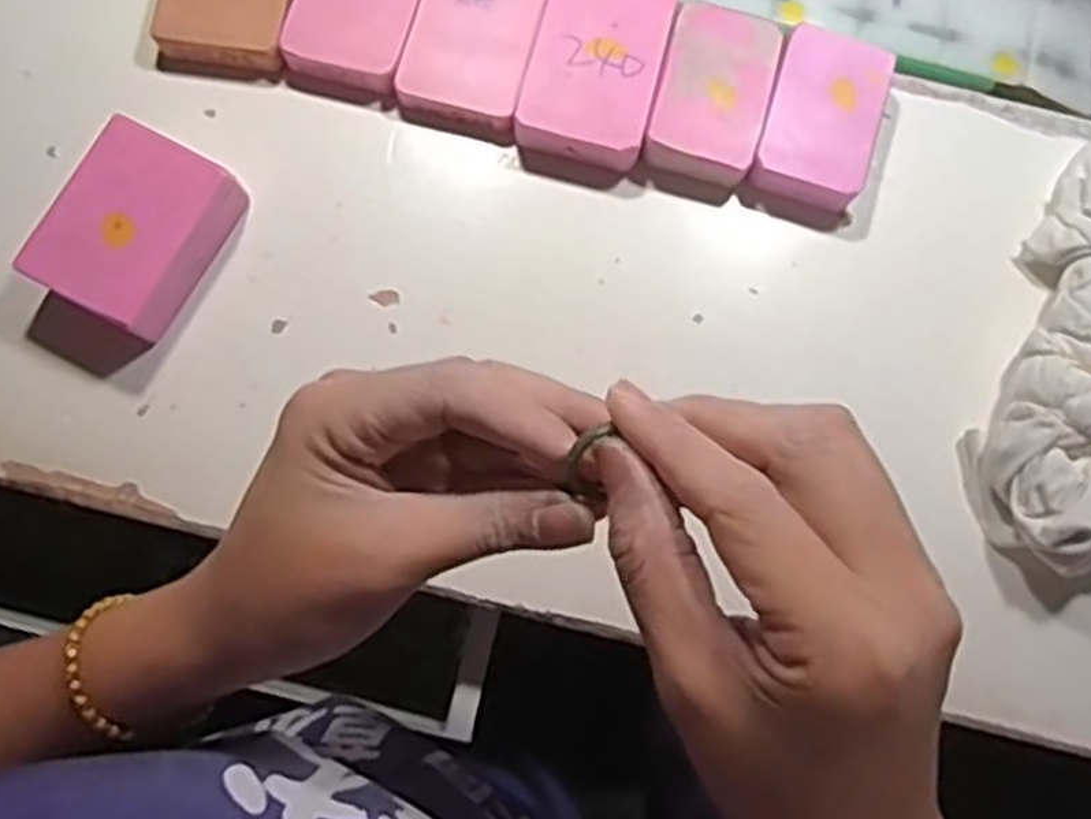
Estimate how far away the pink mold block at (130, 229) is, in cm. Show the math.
Opposite edges: (189, 147), (81, 309)
Actual size ~ 7.7 cm
Size in the image = sqrt((189 - 81)**2 + (309 - 147)**2) = 195 px
Focal length ~ 970 px
Distance = focal length * actual size / size in the image = 970 * 7.7 / 195 = 38.3 cm
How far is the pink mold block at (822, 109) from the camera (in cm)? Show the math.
Opposite edges: (847, 37), (799, 213)
Actual size ~ 7.7 cm
Size in the image = sqrt((847 - 799)**2 + (213 - 37)**2) = 182 px
Distance = focal length * actual size / size in the image = 970 * 7.7 / 182 = 41.0 cm
